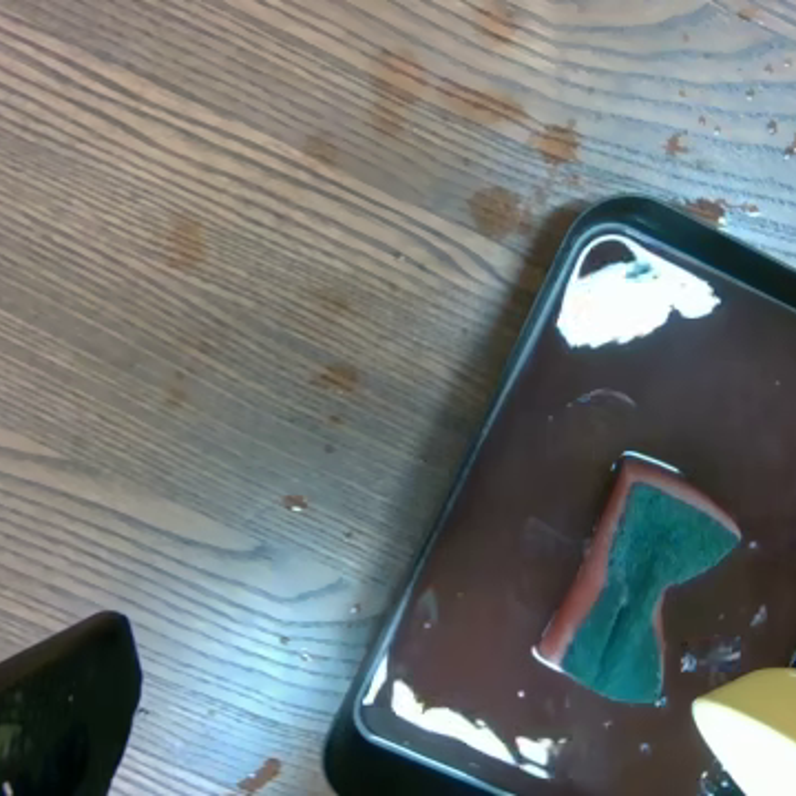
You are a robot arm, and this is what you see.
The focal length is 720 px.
the green sponge at (640,584) lateral offset from jaws: 6.3 cm right
the green sponge at (640,584) forward distance from tips along the gripper's axis: 16.1 cm
